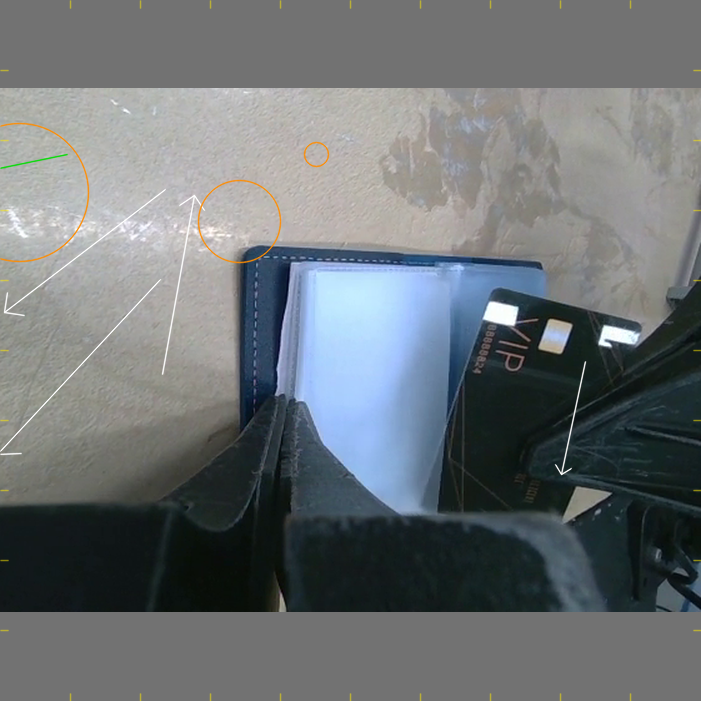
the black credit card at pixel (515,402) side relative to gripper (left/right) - Right.
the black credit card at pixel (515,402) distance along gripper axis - 1.6 centimetres.
